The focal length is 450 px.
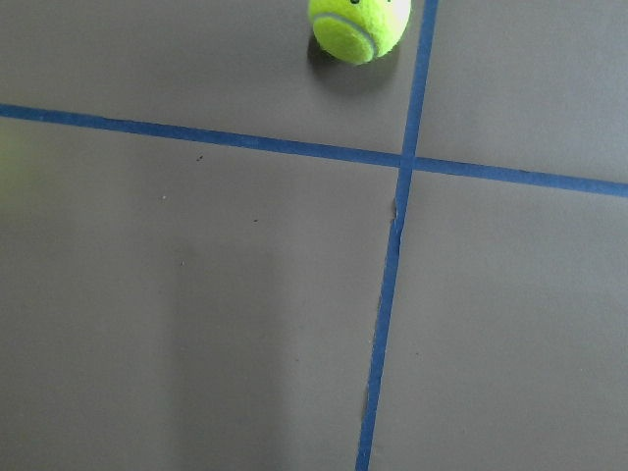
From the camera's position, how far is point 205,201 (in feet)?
1.16

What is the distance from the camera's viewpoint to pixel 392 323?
1.164 ft

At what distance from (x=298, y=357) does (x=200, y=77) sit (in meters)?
0.23

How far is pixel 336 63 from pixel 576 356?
292mm

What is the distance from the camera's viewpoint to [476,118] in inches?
13.49

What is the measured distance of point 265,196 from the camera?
1.156 ft

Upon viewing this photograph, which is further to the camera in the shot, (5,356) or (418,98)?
(5,356)

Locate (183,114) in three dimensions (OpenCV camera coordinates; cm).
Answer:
(-10.2, -9.3, 35.1)

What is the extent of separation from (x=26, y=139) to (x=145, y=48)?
11.9cm

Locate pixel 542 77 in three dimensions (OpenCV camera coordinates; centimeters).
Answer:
(17.0, -11.8, 33.9)

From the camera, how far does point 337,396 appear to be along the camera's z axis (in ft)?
1.18

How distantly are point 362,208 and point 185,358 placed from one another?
7.25 inches

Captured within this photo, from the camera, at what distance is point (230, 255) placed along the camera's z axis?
356 mm

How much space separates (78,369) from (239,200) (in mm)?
191

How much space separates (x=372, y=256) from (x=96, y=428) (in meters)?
0.26

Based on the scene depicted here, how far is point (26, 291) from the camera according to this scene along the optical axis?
36.4cm

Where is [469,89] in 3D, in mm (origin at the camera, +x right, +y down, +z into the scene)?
(116, -109, 342)

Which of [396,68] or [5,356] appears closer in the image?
[396,68]

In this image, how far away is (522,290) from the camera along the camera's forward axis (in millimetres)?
349

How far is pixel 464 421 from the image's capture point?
0.36 meters
